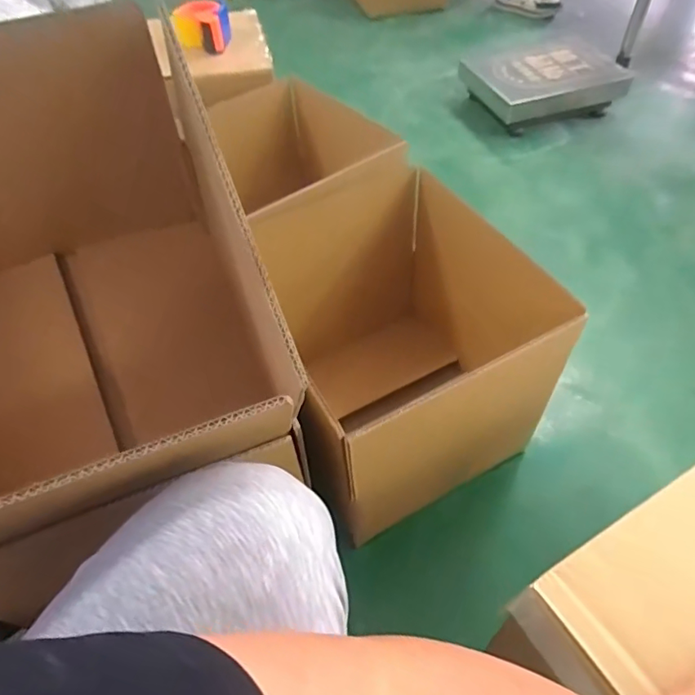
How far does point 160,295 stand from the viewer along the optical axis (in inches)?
29.35

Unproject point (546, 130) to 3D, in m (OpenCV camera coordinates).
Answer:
(0.563, -0.612, 1.496)

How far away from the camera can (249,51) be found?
3.695ft

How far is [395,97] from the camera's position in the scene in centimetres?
167.3

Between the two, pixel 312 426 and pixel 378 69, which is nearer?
pixel 312 426

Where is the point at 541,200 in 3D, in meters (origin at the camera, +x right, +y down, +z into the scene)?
(0.481, -0.363, 1.307)

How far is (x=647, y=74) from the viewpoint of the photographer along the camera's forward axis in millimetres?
1720

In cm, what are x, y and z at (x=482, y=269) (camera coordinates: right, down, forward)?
(19.5, -11.3, 76.2)

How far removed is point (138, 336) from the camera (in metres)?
0.74

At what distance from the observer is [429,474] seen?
2.343 feet

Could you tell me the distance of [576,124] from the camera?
4.937 feet

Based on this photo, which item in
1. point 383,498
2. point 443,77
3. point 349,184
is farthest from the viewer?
point 443,77

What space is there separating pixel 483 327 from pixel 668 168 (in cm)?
96.9

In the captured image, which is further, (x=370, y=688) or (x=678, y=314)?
(x=678, y=314)

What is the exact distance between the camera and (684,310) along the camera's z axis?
107.6 centimetres

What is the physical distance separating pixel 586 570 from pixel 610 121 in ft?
4.81

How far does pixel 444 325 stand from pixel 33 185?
0.70m

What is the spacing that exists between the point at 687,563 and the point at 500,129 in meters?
1.35

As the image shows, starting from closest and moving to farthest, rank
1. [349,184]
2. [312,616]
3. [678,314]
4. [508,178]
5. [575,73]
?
[312,616] < [349,184] < [678,314] < [508,178] < [575,73]

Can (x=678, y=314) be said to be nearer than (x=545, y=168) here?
Yes

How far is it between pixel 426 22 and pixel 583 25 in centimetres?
58.4

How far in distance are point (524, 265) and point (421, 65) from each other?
137.3 cm

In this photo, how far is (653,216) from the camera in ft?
4.12
